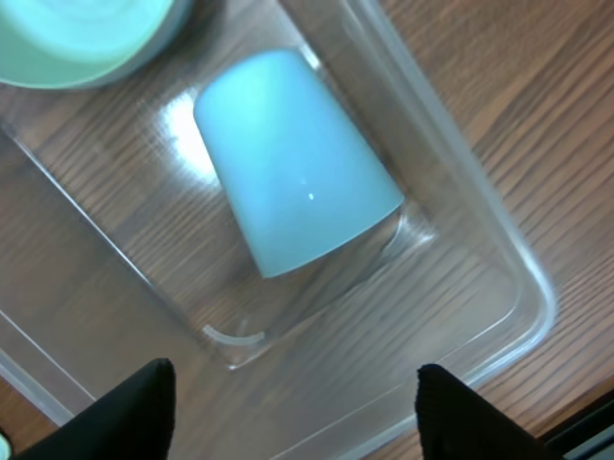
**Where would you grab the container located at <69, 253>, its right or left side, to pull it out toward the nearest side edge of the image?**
Left.

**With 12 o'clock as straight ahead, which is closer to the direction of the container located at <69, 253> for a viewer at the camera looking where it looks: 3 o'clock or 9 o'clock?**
9 o'clock.

